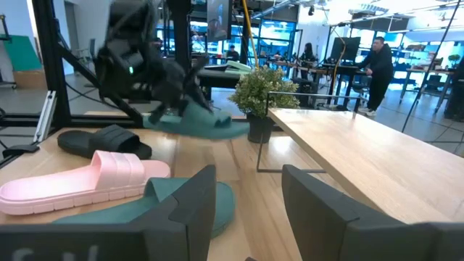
distance from fingertips to the shelf board at column 362, row 156 (cm) = 22.9
the teal slide at column 196, row 121 ahead of fingertips along the gripper's axis (cm) = 36.4
the teal slide at column 196, row 121 lateral position vs fingertips (cm; count left as positive) = +8.2
